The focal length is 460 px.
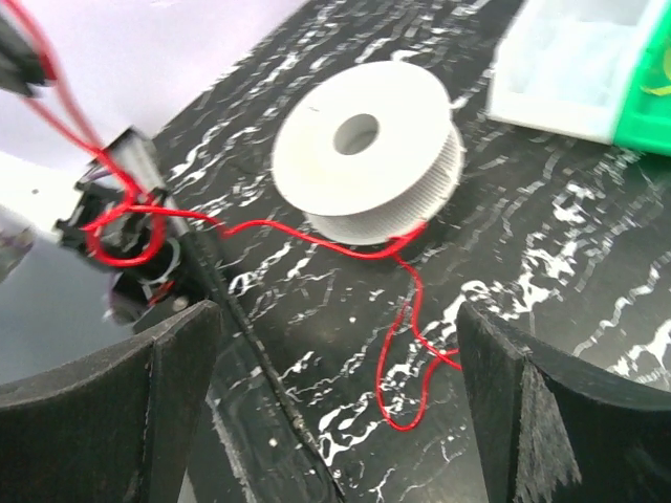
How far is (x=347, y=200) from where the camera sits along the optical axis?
44.1 cm

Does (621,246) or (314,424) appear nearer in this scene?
(621,246)

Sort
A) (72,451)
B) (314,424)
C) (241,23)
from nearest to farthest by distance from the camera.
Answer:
1. (72,451)
2. (314,424)
3. (241,23)

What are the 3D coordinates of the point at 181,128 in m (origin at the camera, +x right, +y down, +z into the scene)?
(-0.246, -0.198, 0.745)

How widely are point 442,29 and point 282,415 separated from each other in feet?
1.68

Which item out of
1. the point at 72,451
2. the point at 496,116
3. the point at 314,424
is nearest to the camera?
the point at 72,451

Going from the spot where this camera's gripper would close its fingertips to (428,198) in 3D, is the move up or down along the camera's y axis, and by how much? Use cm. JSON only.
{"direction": "up", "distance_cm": 7.5}

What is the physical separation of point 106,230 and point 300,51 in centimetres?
39.8

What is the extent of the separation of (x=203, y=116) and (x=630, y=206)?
23.92 inches

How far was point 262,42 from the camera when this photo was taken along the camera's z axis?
756mm

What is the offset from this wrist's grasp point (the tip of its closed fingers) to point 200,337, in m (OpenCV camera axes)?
(-0.038, 0.005, -0.019)

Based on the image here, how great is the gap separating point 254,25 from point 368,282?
53.9 cm

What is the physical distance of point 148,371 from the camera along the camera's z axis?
98mm

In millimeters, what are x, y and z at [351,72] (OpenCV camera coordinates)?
(19, -205, 522)

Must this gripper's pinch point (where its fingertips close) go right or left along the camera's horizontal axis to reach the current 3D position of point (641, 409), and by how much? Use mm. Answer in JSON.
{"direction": "right", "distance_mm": 35}

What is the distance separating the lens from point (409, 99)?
46.7 cm

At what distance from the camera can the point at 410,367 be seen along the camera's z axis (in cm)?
41.1

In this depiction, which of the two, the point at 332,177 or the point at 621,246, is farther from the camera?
the point at 332,177

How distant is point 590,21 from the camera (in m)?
0.49

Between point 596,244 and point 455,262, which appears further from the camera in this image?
point 455,262

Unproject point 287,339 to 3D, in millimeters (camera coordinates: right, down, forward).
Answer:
(-50, 92, 482)

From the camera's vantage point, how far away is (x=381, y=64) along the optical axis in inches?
20.02

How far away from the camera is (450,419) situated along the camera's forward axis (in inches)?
14.82

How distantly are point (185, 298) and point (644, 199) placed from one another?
505 millimetres

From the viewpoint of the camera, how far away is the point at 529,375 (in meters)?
0.08

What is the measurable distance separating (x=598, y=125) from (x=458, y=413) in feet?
0.93

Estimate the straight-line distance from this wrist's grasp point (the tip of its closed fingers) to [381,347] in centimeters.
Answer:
29.6
